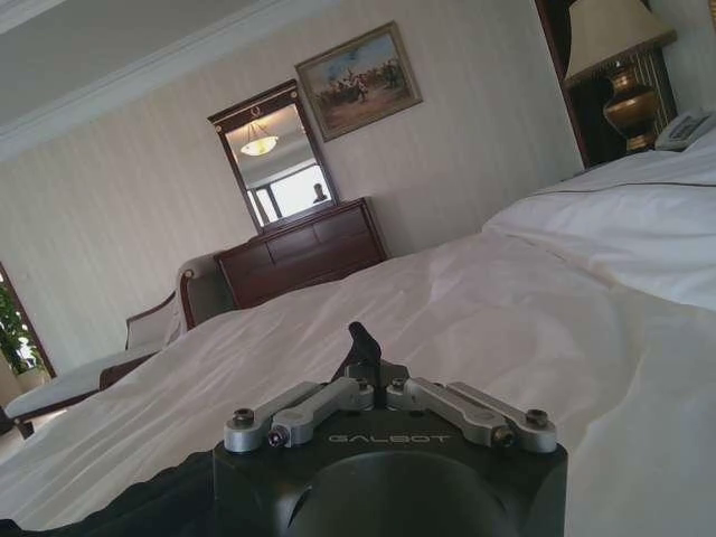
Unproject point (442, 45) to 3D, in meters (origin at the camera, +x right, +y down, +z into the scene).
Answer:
(0.648, -1.645, 3.157)

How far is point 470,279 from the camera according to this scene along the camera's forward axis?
0.770 m

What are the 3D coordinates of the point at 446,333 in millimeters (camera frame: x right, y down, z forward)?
(127, 83, 592)

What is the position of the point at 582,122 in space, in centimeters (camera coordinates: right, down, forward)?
(159.1, -103.9, 302.0)

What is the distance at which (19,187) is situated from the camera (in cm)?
367.5

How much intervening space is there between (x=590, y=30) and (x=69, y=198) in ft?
12.646

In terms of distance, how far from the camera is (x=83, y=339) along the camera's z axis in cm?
385.5

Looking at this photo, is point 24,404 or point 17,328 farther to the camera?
point 17,328

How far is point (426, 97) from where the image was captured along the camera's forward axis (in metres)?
3.231

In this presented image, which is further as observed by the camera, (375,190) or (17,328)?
(17,328)

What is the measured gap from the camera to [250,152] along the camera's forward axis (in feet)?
11.198

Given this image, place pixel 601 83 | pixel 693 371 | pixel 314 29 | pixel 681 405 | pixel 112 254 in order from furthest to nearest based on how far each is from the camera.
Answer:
pixel 112 254 > pixel 314 29 > pixel 601 83 > pixel 693 371 > pixel 681 405

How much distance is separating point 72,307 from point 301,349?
150.87 inches

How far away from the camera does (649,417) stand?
0.286 metres

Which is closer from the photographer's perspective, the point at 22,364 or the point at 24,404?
the point at 24,404

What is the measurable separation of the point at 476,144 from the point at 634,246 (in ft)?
9.286

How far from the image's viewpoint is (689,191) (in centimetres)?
54.5

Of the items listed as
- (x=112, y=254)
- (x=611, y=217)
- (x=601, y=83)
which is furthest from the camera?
(x=112, y=254)

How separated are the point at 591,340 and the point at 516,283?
0.250 m

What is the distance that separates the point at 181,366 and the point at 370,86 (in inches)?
108.11

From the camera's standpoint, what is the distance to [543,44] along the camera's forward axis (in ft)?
10.107

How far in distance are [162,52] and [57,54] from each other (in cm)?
70.6

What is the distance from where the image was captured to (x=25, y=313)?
12.715 ft
